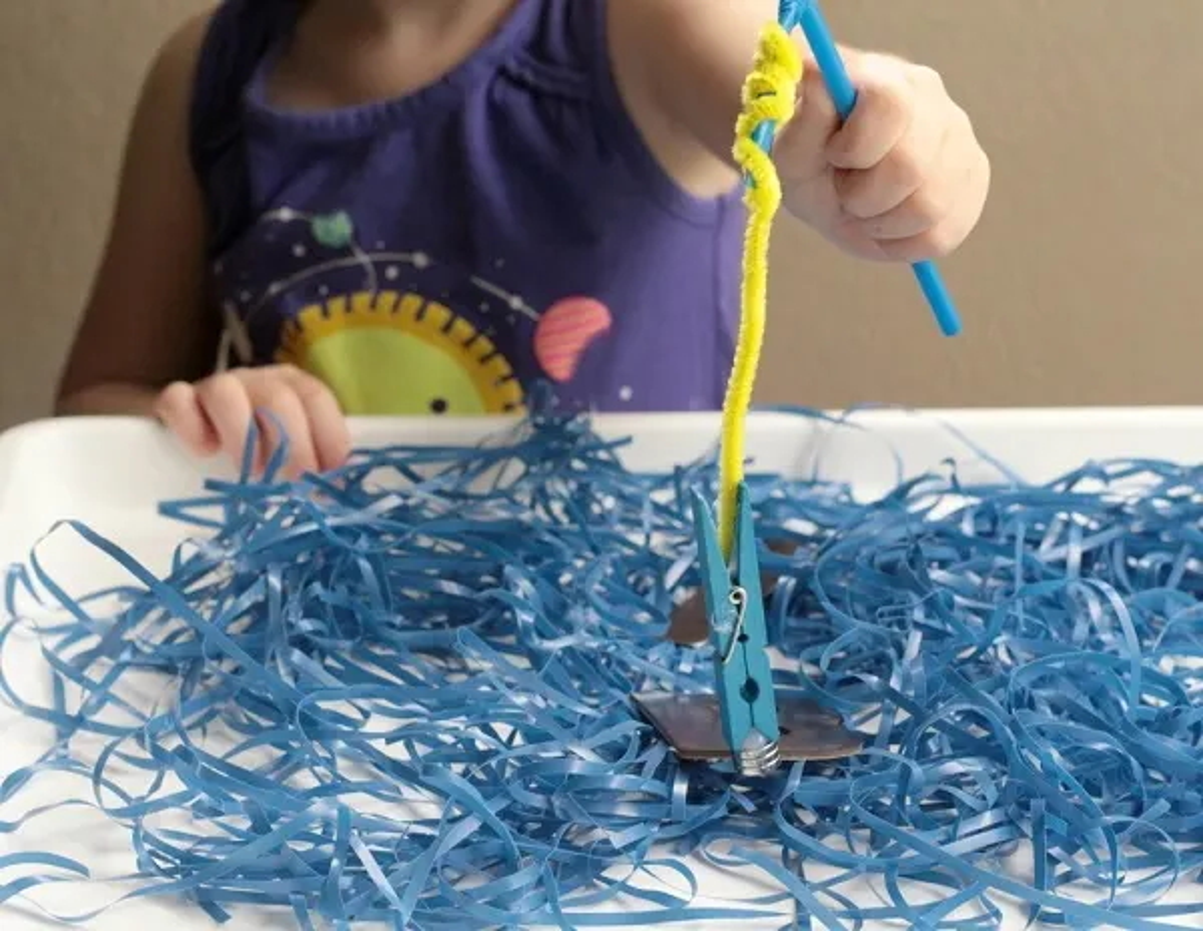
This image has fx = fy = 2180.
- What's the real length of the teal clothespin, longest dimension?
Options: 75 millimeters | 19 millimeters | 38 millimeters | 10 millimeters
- 75 millimeters
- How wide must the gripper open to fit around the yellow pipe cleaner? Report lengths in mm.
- 5 millimeters
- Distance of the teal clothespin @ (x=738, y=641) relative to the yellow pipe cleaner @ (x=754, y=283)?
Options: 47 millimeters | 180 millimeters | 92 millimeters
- 92 millimeters
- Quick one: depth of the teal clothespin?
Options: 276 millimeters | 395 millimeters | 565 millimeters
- 565 millimeters
